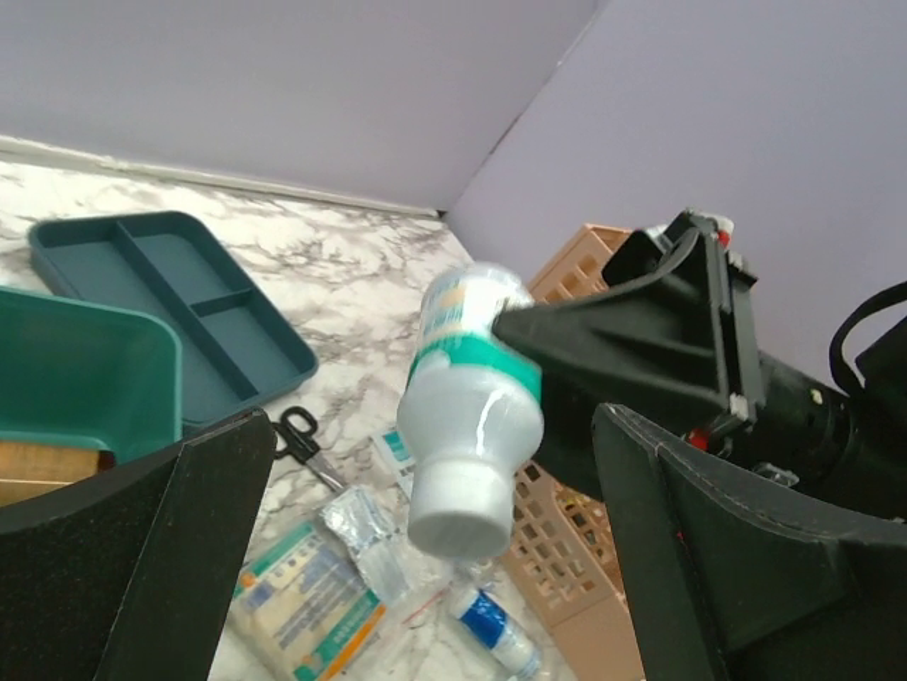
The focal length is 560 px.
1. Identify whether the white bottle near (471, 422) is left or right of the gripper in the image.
Right
